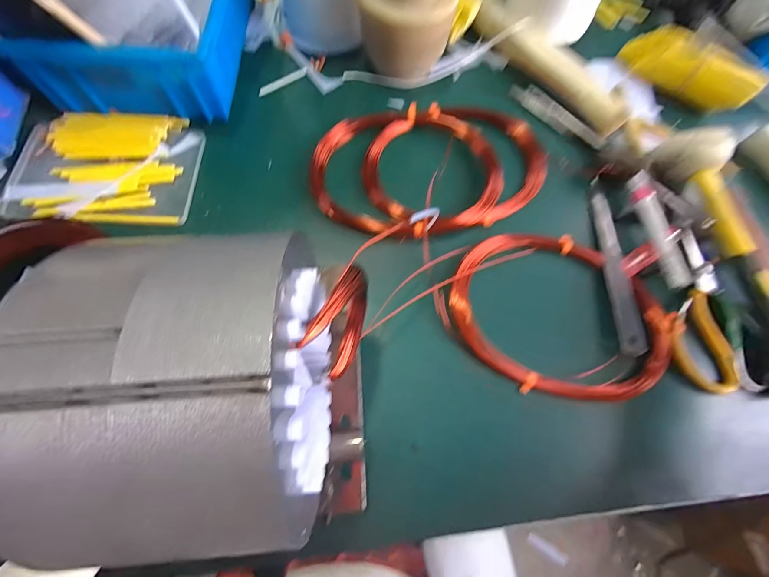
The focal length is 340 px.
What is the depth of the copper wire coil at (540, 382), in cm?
32.9
